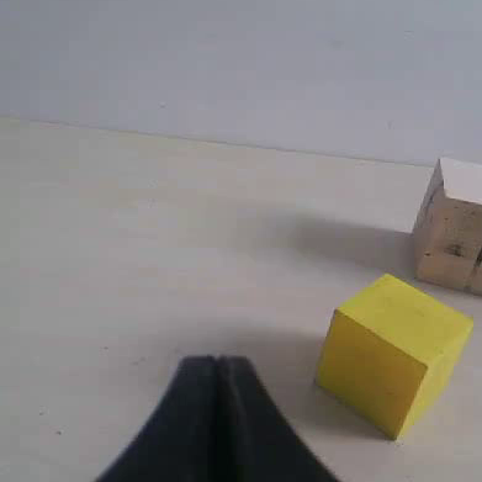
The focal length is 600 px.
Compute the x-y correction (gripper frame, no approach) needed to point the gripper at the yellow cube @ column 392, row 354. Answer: right: 9.5 centimeters / down: 10.2 centimeters
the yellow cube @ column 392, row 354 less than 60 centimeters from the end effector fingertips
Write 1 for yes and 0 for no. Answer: 1
